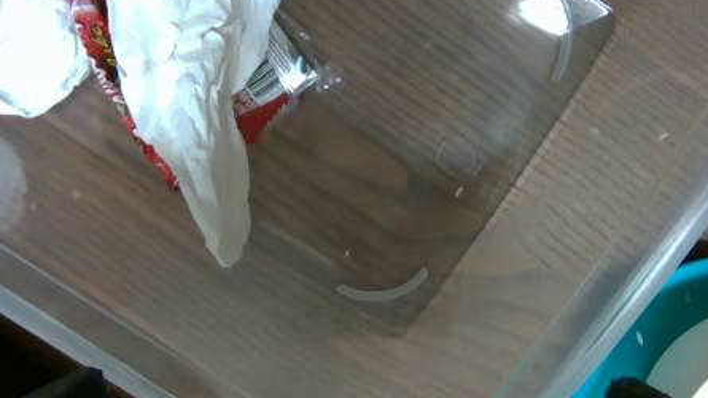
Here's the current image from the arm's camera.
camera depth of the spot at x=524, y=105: 203 millimetres
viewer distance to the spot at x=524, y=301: 213 millimetres
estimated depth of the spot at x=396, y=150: 209 millimetres
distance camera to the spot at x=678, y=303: 199 millimetres
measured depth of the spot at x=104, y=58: 176 millimetres
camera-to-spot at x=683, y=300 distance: 199 millimetres
